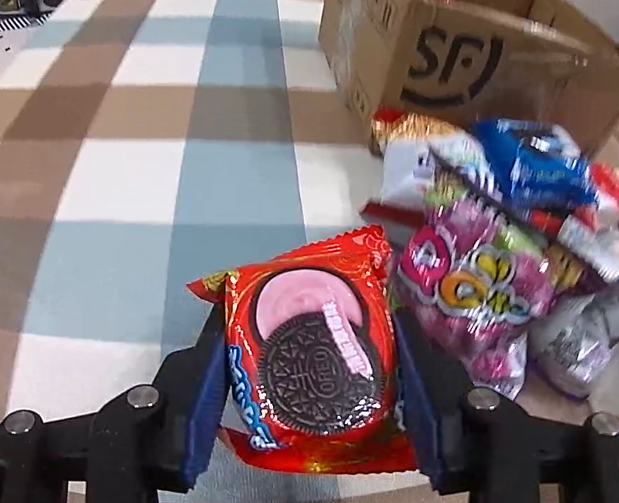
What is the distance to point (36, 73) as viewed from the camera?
0.888ft

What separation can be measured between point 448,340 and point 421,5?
0.512ft

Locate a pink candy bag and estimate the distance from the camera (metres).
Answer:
(471, 299), 0.149 metres

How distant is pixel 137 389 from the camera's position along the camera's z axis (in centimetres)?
8.0

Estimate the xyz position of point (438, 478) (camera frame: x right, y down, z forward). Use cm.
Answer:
(2.3, 4.2, 6.8)

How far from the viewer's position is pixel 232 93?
0.928 ft

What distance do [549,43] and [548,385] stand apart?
0.186 meters

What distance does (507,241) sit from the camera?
0.146 meters

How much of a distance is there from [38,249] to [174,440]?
0.158 m

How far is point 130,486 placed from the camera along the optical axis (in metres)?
0.056

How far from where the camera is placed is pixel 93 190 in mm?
210

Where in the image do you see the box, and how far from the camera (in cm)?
[464,64], 20.8 cm

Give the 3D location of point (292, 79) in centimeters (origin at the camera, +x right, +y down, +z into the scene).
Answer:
(-1.3, -13.0, 30.6)

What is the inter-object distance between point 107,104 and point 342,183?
17.0 centimetres

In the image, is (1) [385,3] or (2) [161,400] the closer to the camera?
(2) [161,400]

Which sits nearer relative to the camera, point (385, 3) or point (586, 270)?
point (586, 270)

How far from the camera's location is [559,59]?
0.205m

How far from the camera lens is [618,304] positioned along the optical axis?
6.32 inches

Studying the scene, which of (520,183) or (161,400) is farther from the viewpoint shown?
(520,183)

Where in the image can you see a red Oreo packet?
(308,327)

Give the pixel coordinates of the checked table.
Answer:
(117, 188)
